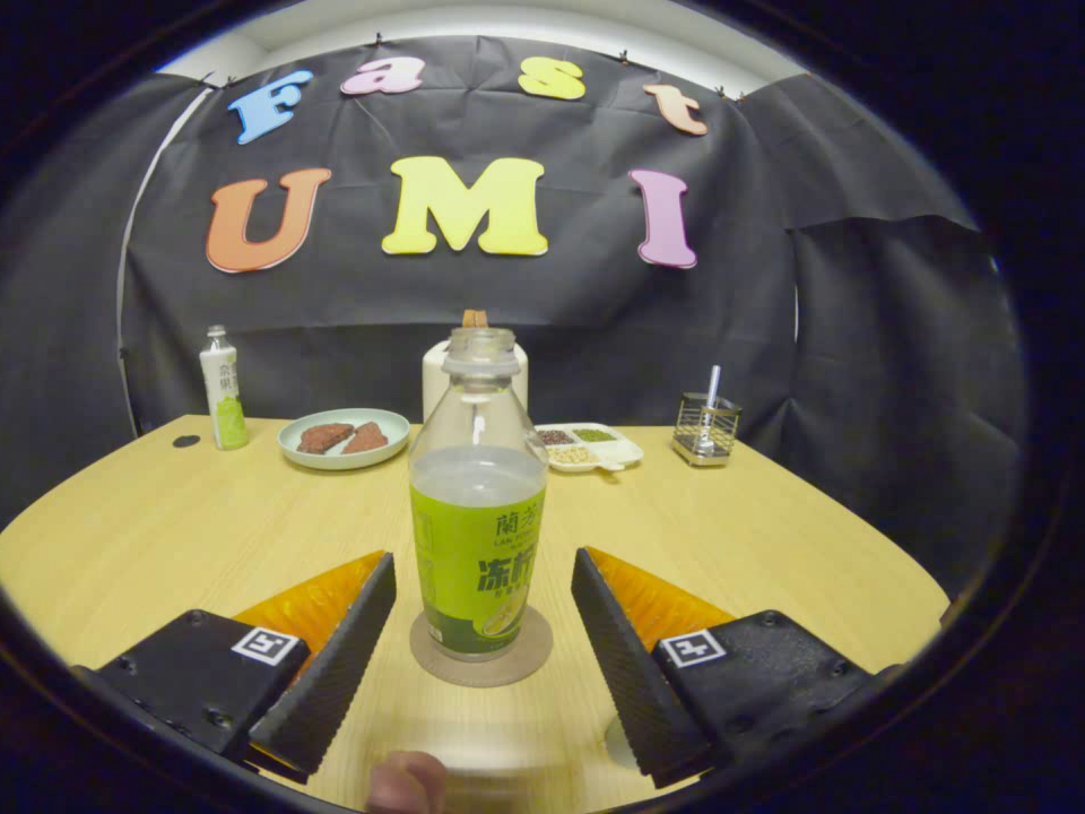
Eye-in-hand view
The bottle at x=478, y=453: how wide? Just about 0.053 metres.
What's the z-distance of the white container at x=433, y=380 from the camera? Around 0.377 metres.
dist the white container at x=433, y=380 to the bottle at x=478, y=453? It comes to 0.253 metres.
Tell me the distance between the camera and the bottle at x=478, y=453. Depth: 0.138 metres.
